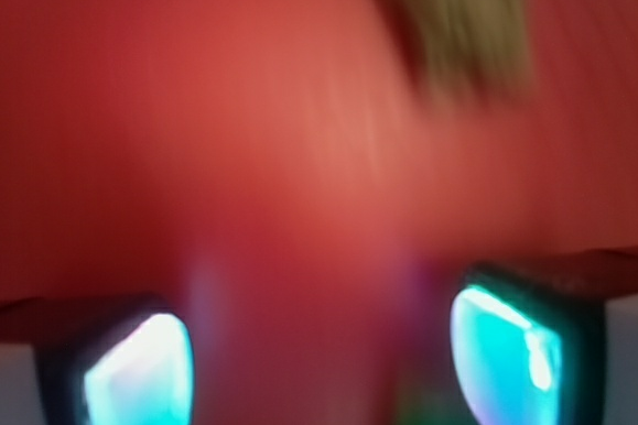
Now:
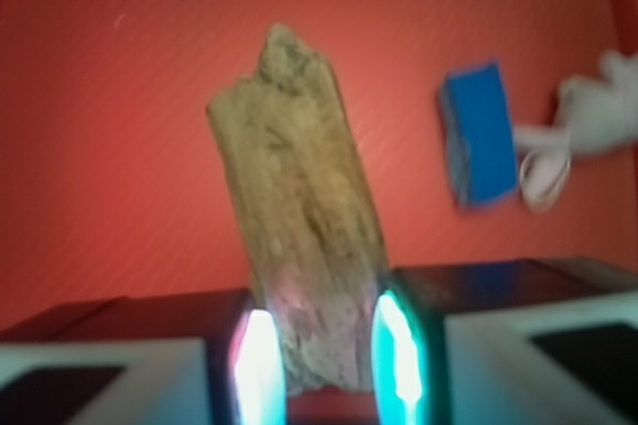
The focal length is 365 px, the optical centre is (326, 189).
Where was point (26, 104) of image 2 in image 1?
out of view
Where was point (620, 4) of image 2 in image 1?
out of view
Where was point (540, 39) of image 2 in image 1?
out of view
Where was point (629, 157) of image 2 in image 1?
out of view
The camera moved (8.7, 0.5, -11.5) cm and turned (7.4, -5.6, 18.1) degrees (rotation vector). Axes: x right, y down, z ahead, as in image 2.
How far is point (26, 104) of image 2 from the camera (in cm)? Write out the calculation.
Match in image 1: out of view, so can't triangulate
Depth by eye ≈ 18.6 cm
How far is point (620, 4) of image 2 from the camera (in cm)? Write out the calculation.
Match in image 1: out of view, so can't triangulate
Depth by eye ≈ 19.6 cm
